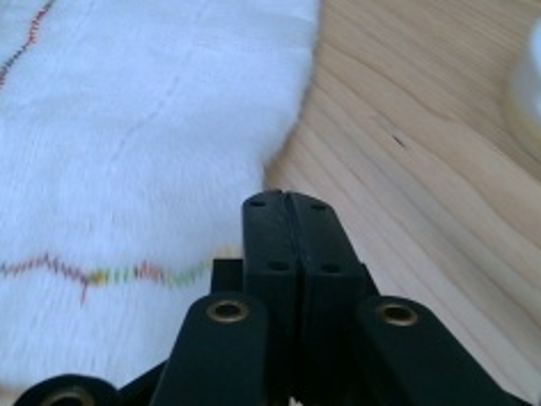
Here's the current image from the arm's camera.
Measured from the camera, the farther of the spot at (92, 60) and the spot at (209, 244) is the spot at (92, 60).
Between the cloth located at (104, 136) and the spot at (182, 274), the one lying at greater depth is the cloth located at (104, 136).
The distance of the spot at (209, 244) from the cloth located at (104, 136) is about 5 cm.
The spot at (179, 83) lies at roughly 18 cm from the camera.
